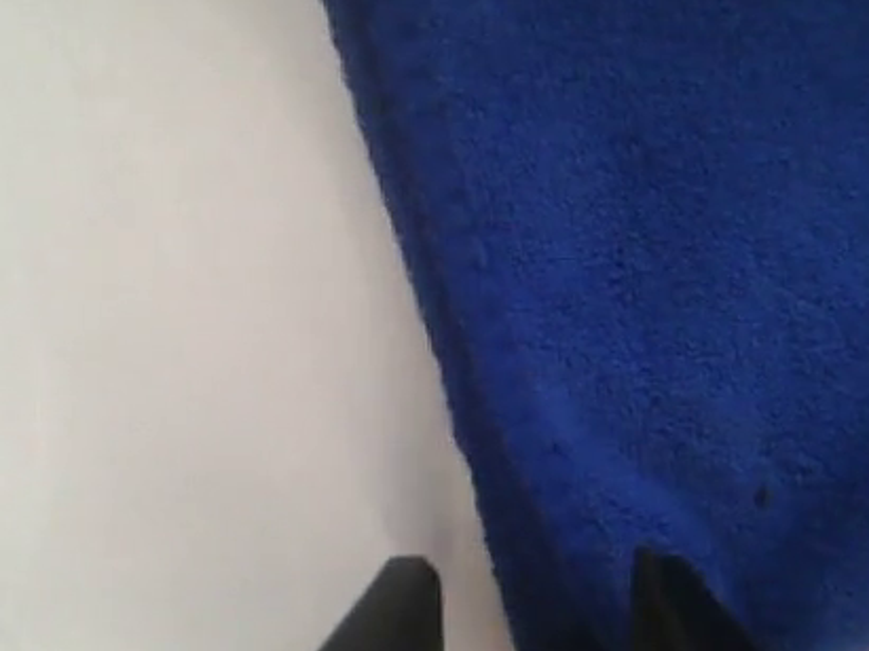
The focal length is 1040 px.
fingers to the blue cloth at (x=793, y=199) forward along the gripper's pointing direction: 3.1 cm
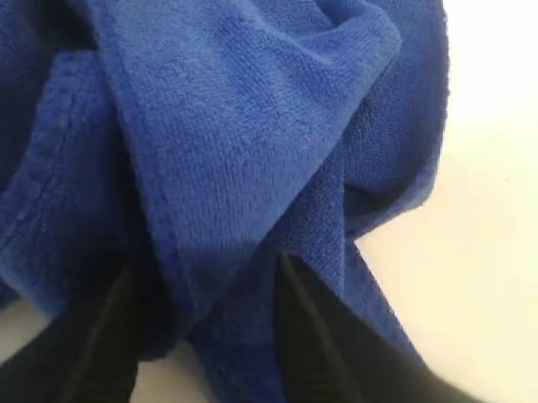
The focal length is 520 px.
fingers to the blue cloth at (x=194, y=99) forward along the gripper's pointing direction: 0.7 cm
